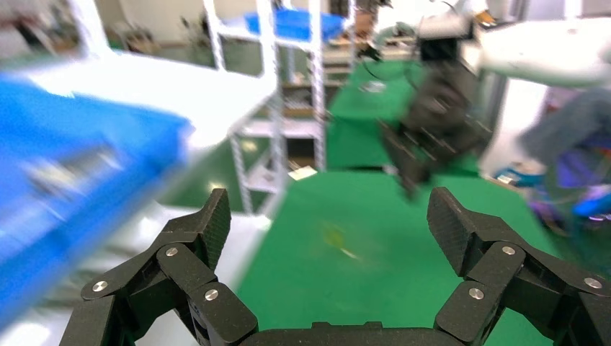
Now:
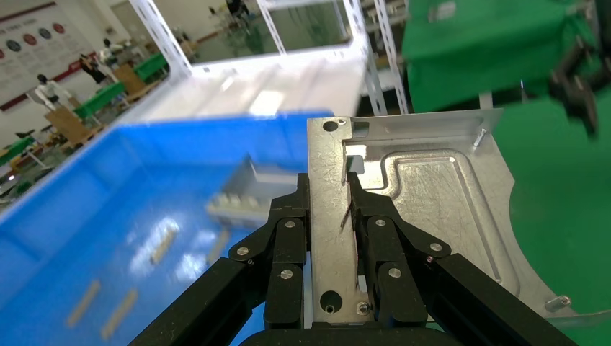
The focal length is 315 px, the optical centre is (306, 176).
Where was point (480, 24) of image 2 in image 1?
[397, 105]
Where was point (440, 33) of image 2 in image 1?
[364, 103]
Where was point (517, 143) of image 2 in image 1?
[380, 204]
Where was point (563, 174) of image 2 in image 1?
[401, 237]
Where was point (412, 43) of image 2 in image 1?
[340, 104]
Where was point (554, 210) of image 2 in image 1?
[384, 264]
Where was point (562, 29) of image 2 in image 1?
hidden
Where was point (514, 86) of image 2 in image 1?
hidden
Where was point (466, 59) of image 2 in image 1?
[379, 131]
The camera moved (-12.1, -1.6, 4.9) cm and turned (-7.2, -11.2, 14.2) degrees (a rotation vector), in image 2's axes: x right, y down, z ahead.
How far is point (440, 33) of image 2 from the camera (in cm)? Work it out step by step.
Match in image 1: (364, 103)
Lens distortion: small
Without the rotation = (364, 103) rotated by (7.2, 11.2, -14.2) degrees = (407, 33)
Disparity in x = 407 - 440 = -33 px
Pixels from centre = 407 - 306 = 101 px
Depth = (focal length × move right - pixels from centre × move ahead) / disparity = (315 × (-12.1) - 101 × 4.9) / (-33) = (-3811.5 - 494.9) / (-33) = -4306.4 / (-33) = 130.5 cm
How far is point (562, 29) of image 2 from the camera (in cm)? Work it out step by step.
Match in image 1: hidden, so can't triangulate
Depth by eye ≈ 106.4 cm
